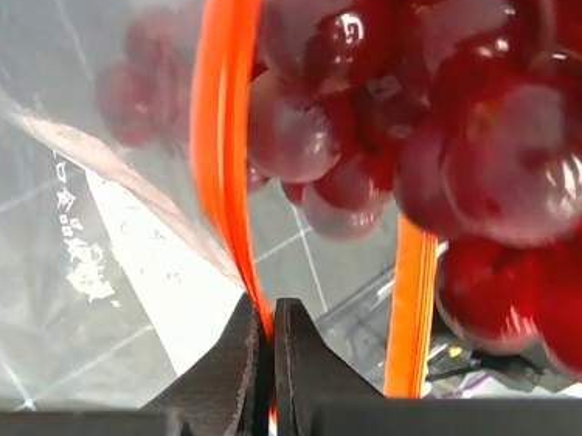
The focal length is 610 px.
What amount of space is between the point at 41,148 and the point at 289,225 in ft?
0.60

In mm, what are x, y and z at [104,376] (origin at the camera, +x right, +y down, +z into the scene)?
(-114, 97, 371)

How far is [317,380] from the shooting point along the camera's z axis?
88 mm

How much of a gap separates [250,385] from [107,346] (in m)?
0.30

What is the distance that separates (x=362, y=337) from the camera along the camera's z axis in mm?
493

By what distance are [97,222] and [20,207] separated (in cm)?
4.1

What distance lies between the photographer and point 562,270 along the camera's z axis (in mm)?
97

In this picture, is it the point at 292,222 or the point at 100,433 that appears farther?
the point at 292,222

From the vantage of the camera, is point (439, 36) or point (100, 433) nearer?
point (100, 433)

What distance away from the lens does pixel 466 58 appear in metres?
0.09

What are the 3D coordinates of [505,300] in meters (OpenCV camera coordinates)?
(0.035, 0.014, 0.101)

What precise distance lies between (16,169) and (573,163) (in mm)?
299

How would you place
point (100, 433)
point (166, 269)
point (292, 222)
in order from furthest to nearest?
point (292, 222) > point (166, 269) > point (100, 433)

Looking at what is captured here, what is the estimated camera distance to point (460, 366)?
508 mm

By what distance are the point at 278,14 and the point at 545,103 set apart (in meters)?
0.04

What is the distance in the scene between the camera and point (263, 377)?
0.293ft

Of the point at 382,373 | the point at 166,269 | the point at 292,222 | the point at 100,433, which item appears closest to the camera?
the point at 100,433

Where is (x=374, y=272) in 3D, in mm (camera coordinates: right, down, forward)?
(69, 45, 501)

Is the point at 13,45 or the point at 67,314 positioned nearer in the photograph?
the point at 13,45

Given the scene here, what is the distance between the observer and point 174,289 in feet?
1.26

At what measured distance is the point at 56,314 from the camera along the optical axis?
34.3 centimetres

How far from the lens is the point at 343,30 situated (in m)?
0.10
